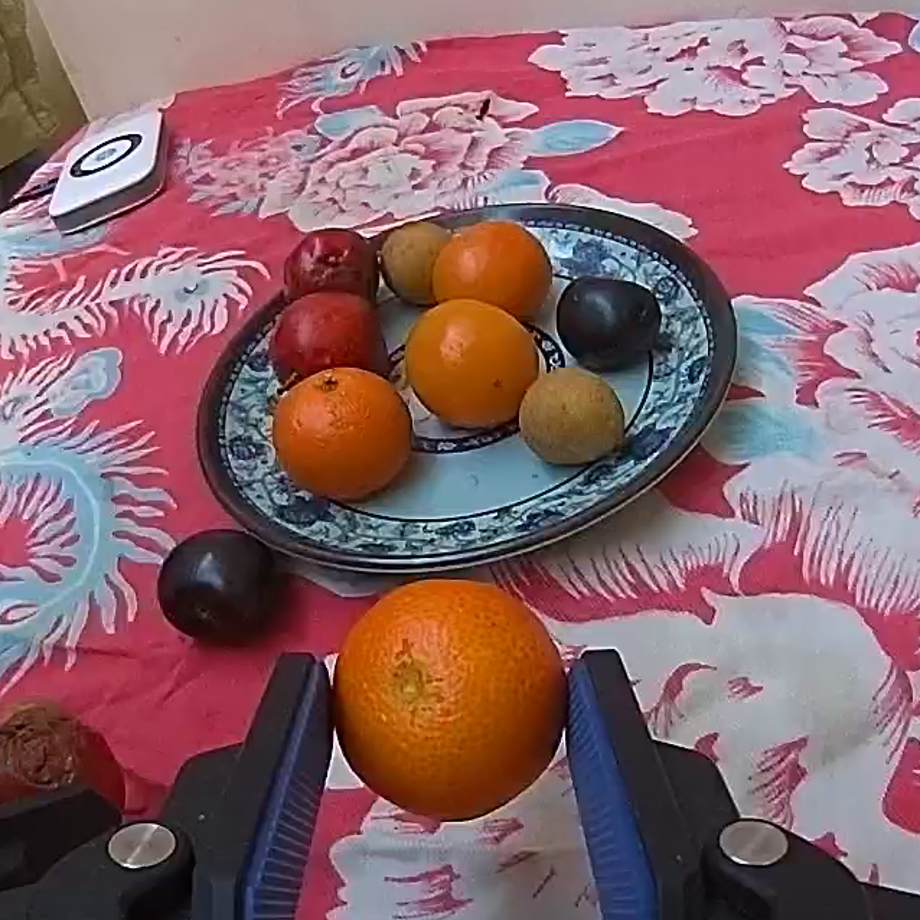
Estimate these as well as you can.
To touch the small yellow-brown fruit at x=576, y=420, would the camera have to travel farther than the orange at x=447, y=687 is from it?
yes
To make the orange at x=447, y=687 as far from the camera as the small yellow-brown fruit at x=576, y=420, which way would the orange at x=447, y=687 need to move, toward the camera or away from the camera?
away from the camera
